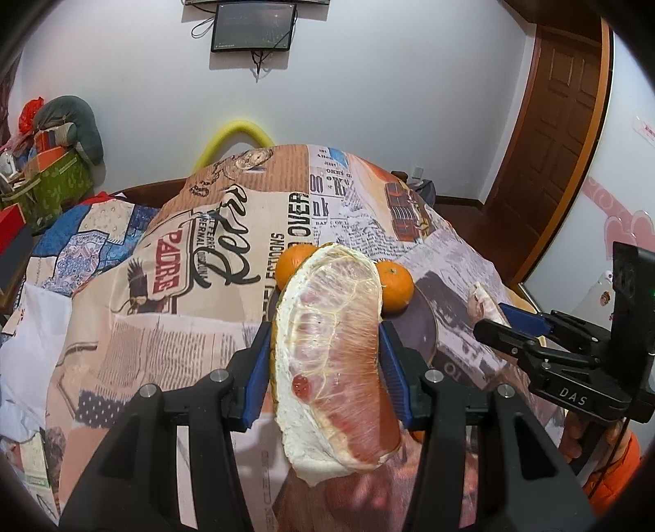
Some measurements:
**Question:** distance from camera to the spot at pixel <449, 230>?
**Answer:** The spot at pixel <449, 230> sits about 527 millimetres away.

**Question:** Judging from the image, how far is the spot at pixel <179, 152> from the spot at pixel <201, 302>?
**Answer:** About 1302 millimetres apart.

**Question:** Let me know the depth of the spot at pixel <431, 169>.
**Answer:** Looks like 1732 millimetres.

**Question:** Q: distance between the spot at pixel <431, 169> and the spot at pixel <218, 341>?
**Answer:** Just about 1931 millimetres.

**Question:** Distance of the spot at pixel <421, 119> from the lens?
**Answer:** Estimated at 1414 millimetres.

